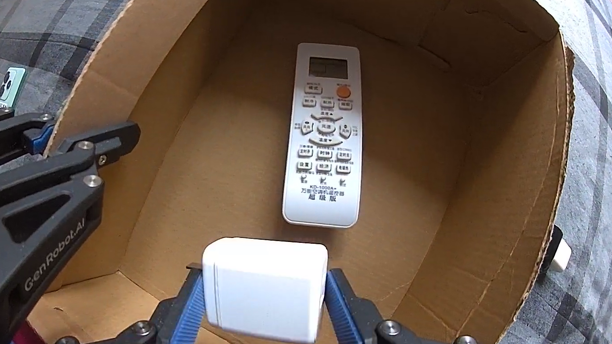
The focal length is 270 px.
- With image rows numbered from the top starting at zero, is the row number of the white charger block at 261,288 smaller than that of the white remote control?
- No.
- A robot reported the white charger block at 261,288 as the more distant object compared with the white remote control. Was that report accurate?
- No.
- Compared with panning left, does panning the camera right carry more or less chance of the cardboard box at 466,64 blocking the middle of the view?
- More.
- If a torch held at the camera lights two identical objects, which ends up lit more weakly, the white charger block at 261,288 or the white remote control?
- The white remote control.
